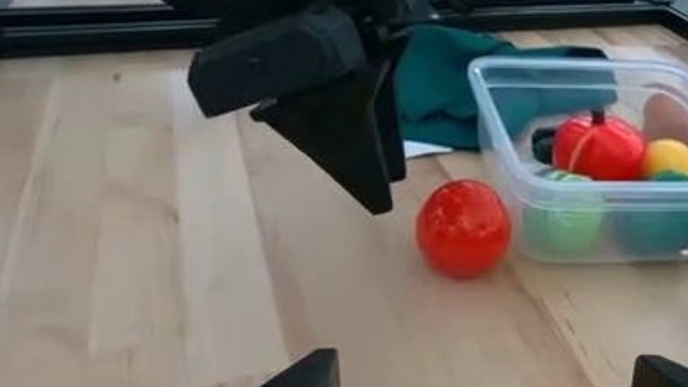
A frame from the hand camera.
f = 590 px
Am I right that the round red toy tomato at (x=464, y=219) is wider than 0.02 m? yep
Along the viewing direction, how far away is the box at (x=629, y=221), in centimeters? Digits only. 32.6
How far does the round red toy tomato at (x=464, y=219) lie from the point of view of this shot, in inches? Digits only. 12.6
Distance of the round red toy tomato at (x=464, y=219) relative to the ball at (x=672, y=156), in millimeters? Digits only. 162
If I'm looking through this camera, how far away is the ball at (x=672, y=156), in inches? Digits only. 15.1
